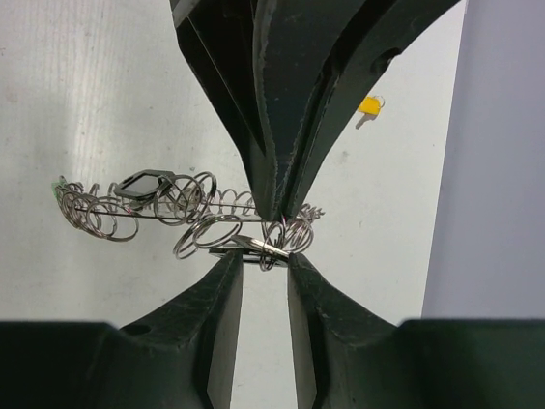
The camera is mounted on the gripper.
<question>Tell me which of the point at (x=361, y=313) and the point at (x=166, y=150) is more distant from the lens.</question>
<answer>The point at (x=166, y=150) is further.</answer>
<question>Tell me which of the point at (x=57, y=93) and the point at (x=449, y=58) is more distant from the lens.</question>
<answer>The point at (x=449, y=58) is further.</answer>
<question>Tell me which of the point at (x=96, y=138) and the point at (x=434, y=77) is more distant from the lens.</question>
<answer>The point at (x=434, y=77) is further.</answer>
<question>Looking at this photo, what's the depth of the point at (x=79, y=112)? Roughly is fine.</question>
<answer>Estimated at 31 cm.</answer>
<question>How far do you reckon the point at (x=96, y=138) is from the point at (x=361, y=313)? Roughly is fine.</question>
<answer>Close to 30 cm.</answer>
